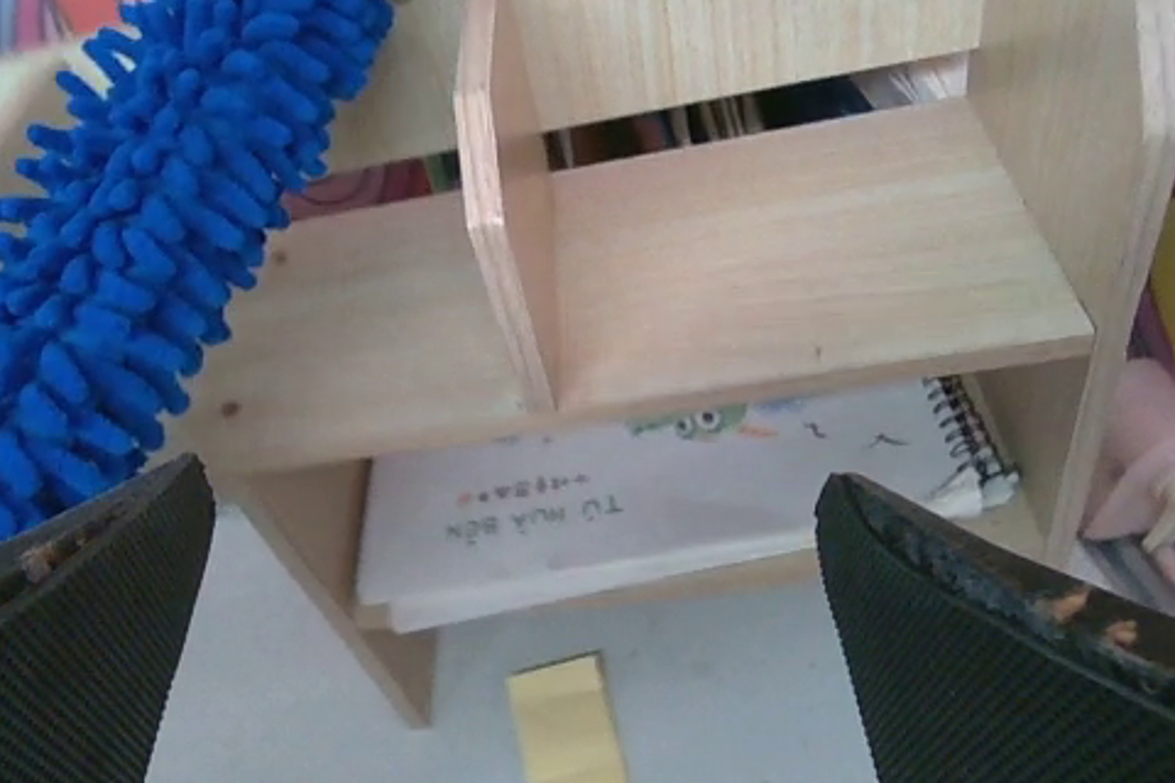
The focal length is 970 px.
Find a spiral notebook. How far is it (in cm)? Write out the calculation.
Pixel: (698, 488)
Endpoints: (360, 549), (1000, 456)
Size in the image = √((1000 - 360)² + (549 - 456)²) = 647 px
Real size ≈ 29.5 cm
Depth = focal length × real size / size in the image = 970 × 29.5 / 647 = 44.2 cm
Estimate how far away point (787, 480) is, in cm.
43.4
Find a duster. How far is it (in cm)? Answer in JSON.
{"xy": [113, 319], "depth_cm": 24.9}
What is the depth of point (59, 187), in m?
0.276
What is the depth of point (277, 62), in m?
0.287
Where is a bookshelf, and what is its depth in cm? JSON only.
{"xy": [772, 267], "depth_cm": 36.9}
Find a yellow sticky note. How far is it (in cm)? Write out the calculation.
Pixel: (569, 735)
Endpoints: (520, 744), (615, 724)
Size in the image = √((615 - 520)² + (744 - 724)²) = 97 px
Real size ≈ 5.3 cm
Depth = focal length × real size / size in the image = 970 × 5.3 / 97 = 53.0 cm
